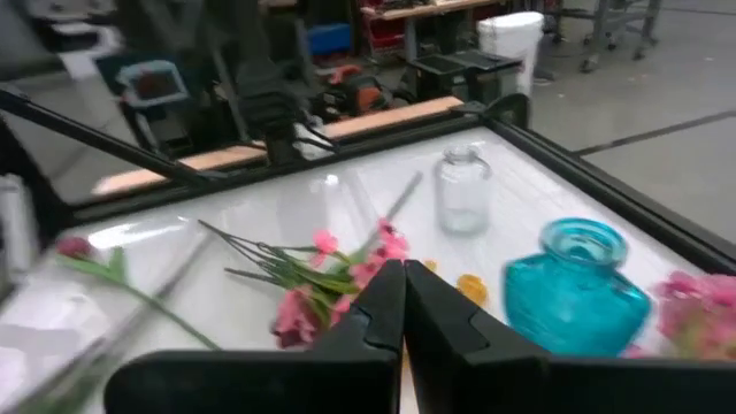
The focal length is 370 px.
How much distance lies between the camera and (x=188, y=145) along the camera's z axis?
2.62 meters

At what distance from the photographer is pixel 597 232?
221 millimetres

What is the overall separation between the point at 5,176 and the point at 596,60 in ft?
13.10

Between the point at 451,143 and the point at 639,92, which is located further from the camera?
the point at 639,92

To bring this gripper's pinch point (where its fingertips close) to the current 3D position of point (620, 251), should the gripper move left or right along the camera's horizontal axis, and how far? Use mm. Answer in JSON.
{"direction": "right", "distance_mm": 131}

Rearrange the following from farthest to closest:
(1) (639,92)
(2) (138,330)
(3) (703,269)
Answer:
(1) (639,92) > (2) (138,330) > (3) (703,269)

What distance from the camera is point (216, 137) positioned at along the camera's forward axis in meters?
2.70

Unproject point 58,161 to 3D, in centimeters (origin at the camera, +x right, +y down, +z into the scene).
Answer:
(-274.6, -41.4, 323.2)

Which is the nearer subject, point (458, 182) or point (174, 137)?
point (458, 182)

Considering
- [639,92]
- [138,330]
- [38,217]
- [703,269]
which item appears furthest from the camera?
[639,92]

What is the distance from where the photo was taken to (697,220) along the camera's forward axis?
5.167ft

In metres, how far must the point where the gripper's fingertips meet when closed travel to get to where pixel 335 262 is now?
0.31

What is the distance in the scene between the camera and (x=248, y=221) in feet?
1.70

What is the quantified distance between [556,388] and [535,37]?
10.033 ft

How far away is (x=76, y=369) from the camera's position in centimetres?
33.1

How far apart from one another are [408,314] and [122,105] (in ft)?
9.35

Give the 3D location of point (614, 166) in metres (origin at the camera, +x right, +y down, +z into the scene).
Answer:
(1.333, -0.231, 2.007)

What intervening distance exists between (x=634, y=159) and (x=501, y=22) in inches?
49.92

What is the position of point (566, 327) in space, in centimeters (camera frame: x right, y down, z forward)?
(11.5, 6.9, 21.6)

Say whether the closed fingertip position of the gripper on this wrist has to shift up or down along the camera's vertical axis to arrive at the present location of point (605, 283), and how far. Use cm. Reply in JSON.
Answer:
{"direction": "down", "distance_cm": 2.6}

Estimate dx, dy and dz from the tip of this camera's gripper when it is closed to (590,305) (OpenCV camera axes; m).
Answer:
(0.117, 0.038, 0.104)

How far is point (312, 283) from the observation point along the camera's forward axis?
32.1cm

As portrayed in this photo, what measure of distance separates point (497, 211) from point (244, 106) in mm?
386

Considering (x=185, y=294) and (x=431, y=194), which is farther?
(x=431, y=194)

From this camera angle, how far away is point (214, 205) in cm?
56.9

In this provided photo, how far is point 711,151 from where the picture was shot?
1.98 meters

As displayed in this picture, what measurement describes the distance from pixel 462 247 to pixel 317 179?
10.63 inches
